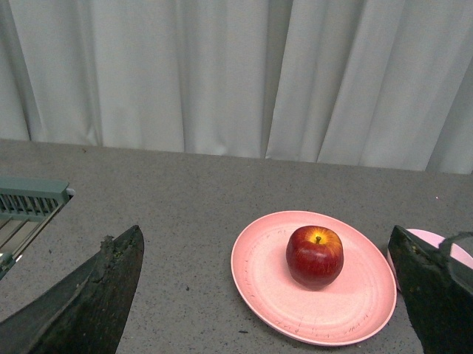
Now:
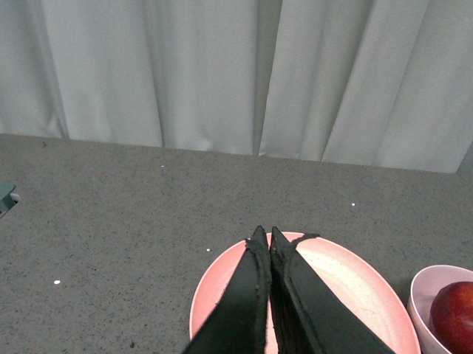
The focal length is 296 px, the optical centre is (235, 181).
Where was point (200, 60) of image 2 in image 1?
[220, 81]
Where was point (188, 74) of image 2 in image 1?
[209, 92]
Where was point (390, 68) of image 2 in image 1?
[369, 87]
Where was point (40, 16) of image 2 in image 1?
[91, 47]
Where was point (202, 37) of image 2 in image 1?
[222, 63]
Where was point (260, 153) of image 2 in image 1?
[266, 156]
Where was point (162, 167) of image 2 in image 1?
[188, 167]
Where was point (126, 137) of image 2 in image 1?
[153, 144]
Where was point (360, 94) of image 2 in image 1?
[346, 107]
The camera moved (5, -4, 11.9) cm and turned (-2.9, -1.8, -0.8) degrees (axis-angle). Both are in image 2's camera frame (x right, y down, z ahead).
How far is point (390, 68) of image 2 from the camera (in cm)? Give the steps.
In image 1: (369, 87)
Lens distortion: small
Without the rotation = (369, 87) rotated by (2.9, 1.8, 0.8) degrees = (384, 71)
Shift in x = 384 - 390 = -6 px, too small to triangulate
Estimated depth ~ 47.2 cm
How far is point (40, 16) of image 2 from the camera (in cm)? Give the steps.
In image 1: (91, 47)
Lens distortion: small
Without the rotation = (91, 47) rotated by (2.9, 1.8, 0.8) degrees = (101, 29)
Shift in x = 101 - 40 = 61 px
Pixels from centre = 101 - 235 = -134 px
Depth = (focal length * move right - pixels from centre * move ahead) / shift = (296 * 5 - (-134) * 11.9) / 61 = (1480 - (-1594.6)) / 61 = 3074.6 / 61 = 50.4 cm
